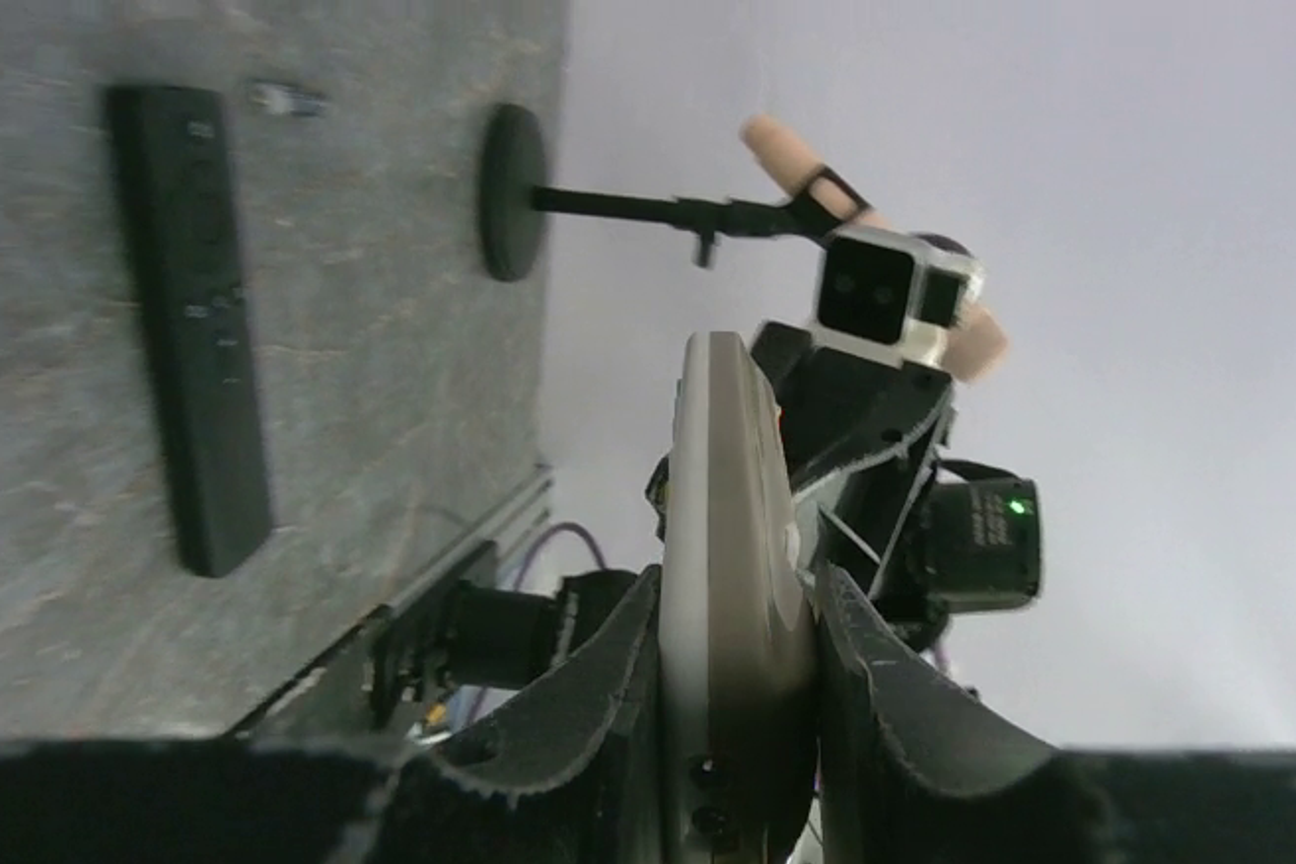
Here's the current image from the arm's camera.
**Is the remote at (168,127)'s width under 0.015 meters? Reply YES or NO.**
NO

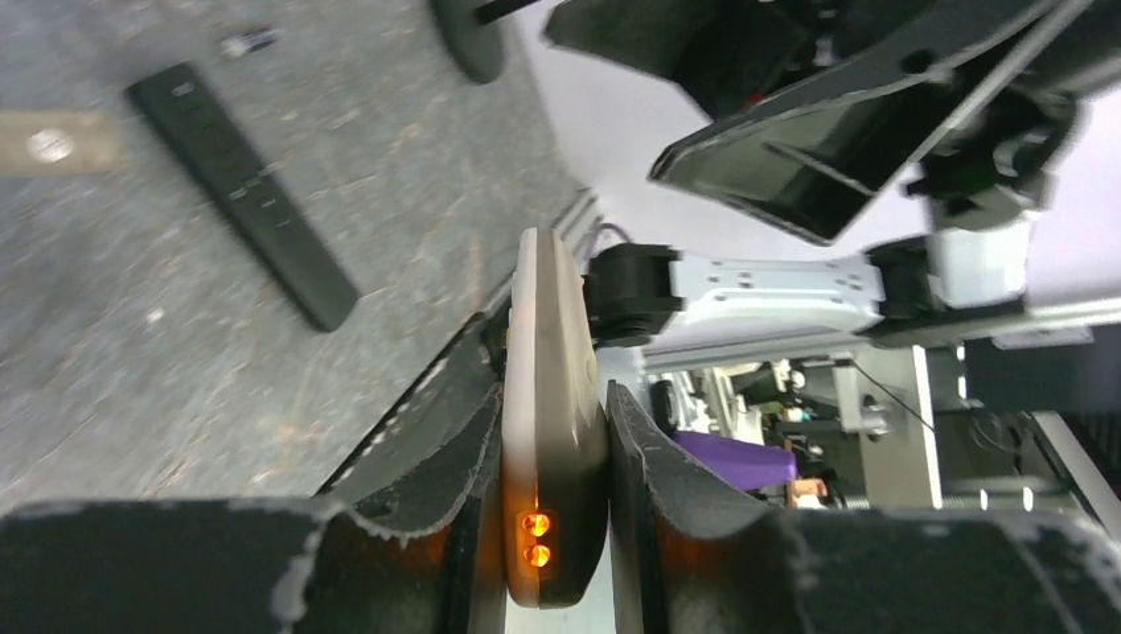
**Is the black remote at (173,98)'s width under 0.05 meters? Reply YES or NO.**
YES

